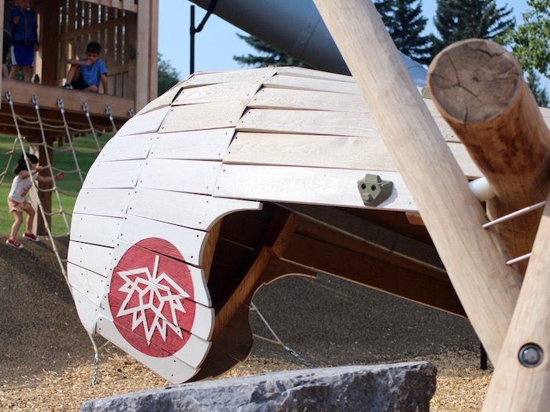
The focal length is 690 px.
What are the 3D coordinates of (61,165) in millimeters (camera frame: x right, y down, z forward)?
(-7361, -1386, 23895)

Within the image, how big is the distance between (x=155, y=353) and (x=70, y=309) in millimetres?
4060

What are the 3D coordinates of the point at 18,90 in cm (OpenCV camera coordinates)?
(-289, -130, 779)

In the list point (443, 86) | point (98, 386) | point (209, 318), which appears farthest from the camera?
point (98, 386)

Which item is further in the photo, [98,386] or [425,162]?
[98,386]

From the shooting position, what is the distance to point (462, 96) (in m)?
1.84

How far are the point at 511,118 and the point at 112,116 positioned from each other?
7.16 metres

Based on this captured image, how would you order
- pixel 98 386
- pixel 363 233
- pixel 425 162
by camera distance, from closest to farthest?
pixel 425 162, pixel 363 233, pixel 98 386

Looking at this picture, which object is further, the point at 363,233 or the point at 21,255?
the point at 21,255

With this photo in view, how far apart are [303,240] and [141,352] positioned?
151cm

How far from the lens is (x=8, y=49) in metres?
9.48

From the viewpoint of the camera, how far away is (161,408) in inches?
95.2

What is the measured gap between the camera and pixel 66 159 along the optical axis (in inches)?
1011

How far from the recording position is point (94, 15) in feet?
30.9

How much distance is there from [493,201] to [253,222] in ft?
9.45

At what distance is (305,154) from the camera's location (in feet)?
10.7

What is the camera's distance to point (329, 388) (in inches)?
99.8

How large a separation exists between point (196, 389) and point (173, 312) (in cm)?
127

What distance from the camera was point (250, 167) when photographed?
3.41m

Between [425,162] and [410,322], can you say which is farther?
[410,322]

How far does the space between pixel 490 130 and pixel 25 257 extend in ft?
23.9

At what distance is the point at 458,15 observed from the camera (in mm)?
27652

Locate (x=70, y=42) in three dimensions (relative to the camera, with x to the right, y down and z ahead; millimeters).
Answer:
(-2861, -2289, 9674)
